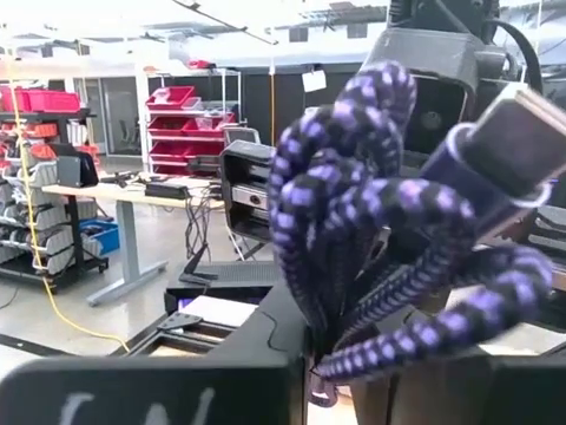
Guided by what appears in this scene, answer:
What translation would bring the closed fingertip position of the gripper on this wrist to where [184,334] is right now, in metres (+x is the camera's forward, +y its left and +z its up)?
(0.566, 0.186, -0.196)

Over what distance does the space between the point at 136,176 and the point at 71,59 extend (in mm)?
3396

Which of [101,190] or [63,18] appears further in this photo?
[63,18]

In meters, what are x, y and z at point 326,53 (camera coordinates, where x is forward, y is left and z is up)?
(5.077, -0.575, 2.113)

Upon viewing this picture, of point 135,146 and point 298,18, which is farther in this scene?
point 135,146

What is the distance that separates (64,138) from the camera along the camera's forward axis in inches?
106.91

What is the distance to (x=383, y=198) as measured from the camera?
60 mm

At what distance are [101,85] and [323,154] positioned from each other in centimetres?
598.5

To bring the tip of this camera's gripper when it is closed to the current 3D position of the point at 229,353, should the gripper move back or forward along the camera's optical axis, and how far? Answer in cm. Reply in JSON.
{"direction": "back", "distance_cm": 4.9}

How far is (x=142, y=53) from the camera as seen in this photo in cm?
525.3

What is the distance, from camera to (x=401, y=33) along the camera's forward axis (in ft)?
0.58

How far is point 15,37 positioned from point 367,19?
14.732ft

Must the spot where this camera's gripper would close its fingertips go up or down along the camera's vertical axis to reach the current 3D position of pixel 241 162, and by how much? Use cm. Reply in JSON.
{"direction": "up", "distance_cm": 4.6}

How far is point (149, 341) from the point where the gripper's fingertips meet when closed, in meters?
0.63

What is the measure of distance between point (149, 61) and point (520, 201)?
593.2 cm

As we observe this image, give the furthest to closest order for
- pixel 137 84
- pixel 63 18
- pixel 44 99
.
pixel 137 84 > pixel 63 18 > pixel 44 99

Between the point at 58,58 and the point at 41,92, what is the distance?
9.911 feet

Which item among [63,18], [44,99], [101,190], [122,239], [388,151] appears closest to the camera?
[388,151]

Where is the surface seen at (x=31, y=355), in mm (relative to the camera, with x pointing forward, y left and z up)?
(2102, 1387, -790)

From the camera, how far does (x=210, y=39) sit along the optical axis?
528.7 cm

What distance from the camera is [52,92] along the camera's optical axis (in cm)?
263.8

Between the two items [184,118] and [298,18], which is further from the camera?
[184,118]

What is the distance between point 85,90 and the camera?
519.8 cm

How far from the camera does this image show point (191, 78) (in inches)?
211.57

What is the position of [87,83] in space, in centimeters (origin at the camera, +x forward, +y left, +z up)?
(519.3, 263.9, 174.6)

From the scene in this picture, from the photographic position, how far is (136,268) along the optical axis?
3.01 meters

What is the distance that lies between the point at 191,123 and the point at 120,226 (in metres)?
2.96
